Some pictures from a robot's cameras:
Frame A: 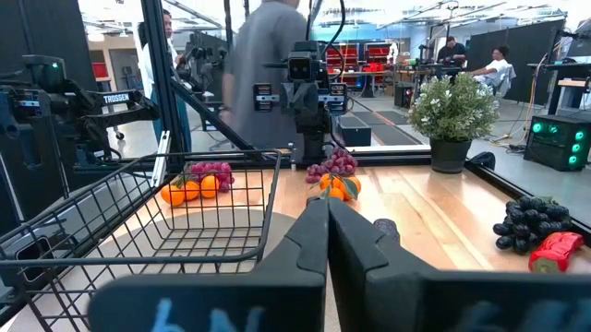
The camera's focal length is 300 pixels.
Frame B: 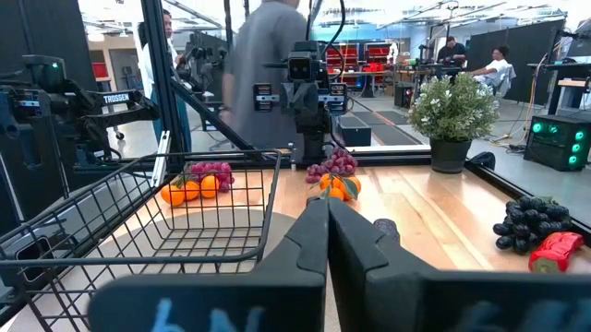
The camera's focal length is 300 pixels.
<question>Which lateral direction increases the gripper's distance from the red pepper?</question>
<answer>Left</answer>
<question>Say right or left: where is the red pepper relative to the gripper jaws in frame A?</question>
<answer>Right</answer>
